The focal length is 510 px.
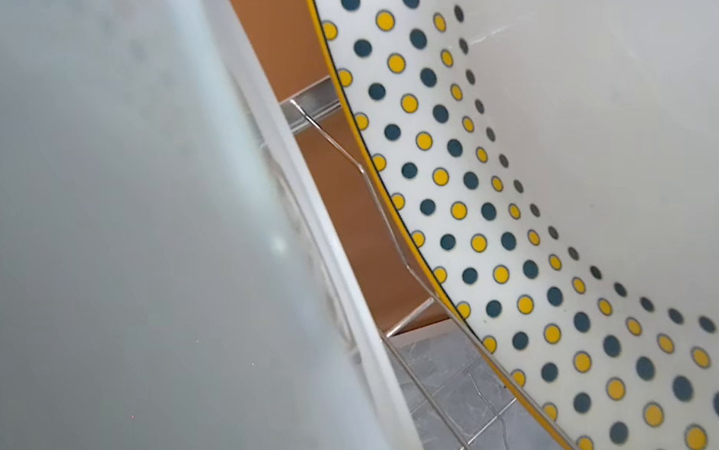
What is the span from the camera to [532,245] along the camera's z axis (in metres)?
0.163

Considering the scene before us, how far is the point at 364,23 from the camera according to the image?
0.166 m

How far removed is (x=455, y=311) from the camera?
17.3 cm

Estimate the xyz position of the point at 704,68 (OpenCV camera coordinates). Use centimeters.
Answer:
(7.3, -3.1, 9.8)

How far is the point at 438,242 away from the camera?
0.177 m

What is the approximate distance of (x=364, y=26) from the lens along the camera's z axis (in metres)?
0.167

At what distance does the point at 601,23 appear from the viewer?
11.8 cm

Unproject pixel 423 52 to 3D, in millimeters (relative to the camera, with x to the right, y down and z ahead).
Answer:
(22, -52, 166)

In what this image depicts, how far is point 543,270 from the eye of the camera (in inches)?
6.32

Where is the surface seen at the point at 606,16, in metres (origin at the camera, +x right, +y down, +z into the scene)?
(0.060, -0.047, 0.116)

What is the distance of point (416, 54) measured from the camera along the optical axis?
0.549ft

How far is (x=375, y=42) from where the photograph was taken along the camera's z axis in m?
0.169
